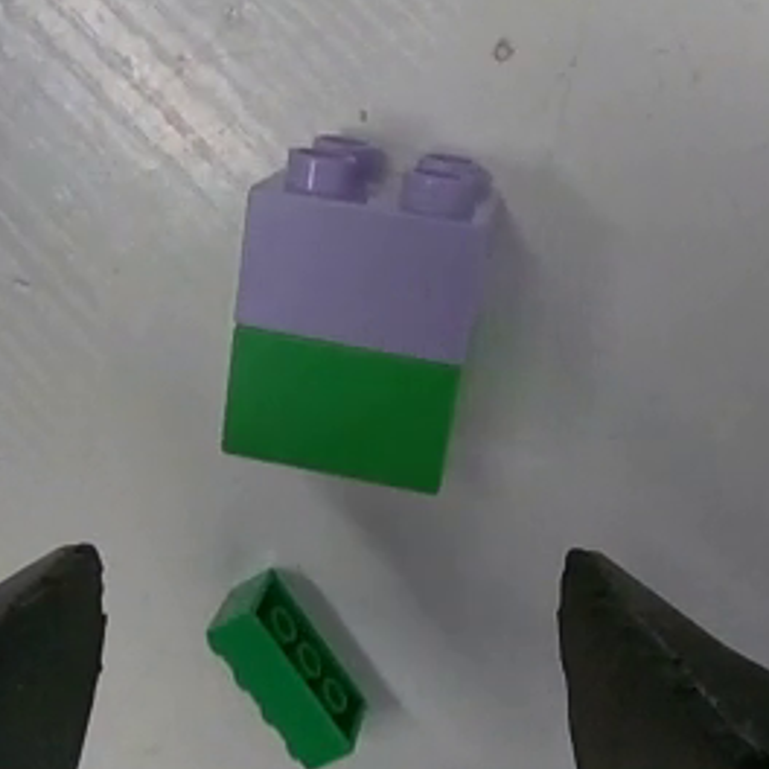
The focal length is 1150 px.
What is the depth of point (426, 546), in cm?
19.7
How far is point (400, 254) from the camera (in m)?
0.15
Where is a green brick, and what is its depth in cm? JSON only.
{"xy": [289, 671], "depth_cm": 19.3}
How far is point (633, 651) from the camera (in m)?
0.11
